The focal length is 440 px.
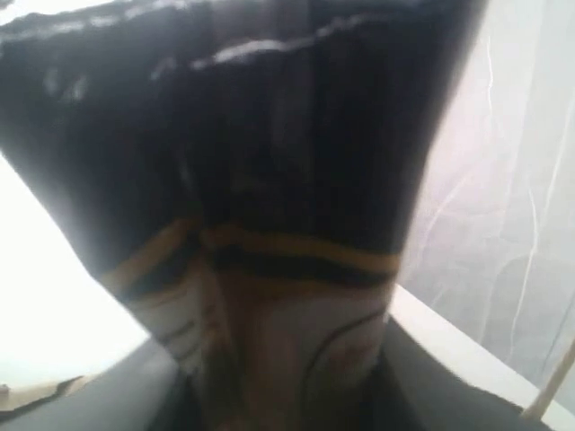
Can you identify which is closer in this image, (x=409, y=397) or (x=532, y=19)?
(x=409, y=397)

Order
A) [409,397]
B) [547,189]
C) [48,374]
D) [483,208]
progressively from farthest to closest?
[483,208] > [547,189] > [48,374] > [409,397]

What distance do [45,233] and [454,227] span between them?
571mm

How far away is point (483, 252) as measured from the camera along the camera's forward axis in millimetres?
596

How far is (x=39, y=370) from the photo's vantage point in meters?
0.42

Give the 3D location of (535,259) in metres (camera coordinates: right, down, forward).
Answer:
(0.296, 0.074, 0.530)

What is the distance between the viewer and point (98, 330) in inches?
18.20

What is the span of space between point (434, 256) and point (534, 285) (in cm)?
15.8

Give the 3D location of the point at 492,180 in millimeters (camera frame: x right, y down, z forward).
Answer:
(255, -19, 552)

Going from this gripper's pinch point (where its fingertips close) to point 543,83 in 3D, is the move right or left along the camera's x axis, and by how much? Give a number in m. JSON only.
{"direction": "right", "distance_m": 0.266}

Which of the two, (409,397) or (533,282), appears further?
(533,282)

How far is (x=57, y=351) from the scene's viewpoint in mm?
443

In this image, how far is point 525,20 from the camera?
46.2cm

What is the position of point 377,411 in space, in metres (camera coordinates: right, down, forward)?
(0.013, 0.030, 0.063)

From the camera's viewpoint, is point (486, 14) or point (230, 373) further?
point (486, 14)

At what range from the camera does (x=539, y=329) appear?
1.816ft

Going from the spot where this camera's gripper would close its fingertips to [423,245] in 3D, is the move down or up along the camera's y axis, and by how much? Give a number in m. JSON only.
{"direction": "down", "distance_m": 0.045}

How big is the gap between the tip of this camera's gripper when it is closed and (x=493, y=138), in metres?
0.49

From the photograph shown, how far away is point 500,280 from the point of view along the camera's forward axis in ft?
1.92

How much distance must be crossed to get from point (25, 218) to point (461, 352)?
1.986ft

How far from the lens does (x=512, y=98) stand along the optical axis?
0.50 meters

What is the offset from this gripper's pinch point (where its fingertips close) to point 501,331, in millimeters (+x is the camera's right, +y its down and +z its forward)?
(293, 152, 487)

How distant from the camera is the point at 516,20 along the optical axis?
469mm

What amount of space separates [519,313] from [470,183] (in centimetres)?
17.7

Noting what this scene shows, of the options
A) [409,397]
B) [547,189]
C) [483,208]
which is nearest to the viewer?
[409,397]

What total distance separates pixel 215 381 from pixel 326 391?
0.02 meters

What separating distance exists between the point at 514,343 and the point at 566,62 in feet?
1.20
